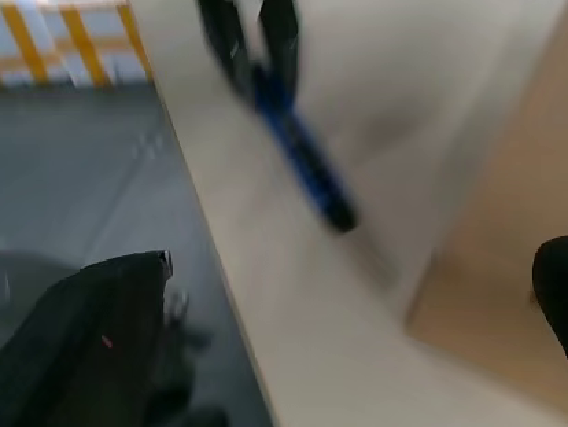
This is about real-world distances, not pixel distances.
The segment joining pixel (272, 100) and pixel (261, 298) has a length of 9.4 cm.
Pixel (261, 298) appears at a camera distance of 21.9 cm.
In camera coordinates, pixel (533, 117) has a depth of 18.7 cm.
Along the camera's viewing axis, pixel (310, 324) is 21.1 cm out.
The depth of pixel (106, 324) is 7.4 cm.
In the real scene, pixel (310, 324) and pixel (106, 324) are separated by 14.4 cm, point to point.
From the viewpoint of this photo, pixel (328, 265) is 22.3 cm away.
